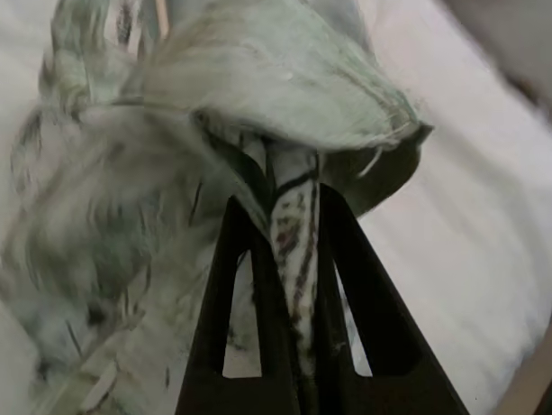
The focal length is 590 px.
Work out how far the spot at 431,212 is from the camera's viewpoint.
(a) 90.7cm
(b) 33.5cm
(c) 149.4cm
(d) 55.1cm
-> (d) 55.1cm
the spot at 522,247 vs the spot at 462,65, which is further away
(a) the spot at 462,65
(b) the spot at 522,247
-> (a) the spot at 462,65
Along the viewing direction, how far away is the spot at 460,187?
(a) 56.9cm
(b) 32.7cm
(c) 10.8cm
(d) 18.8cm
-> (a) 56.9cm
depth from camera for the spot at 491,256
(a) 98.5cm
(b) 55.0cm
-> (b) 55.0cm
Find the distance between the spot at 481,304 and the camera.
(a) 91.2cm
(b) 53.0cm
(c) 269.4cm
(d) 156.7cm
-> (b) 53.0cm
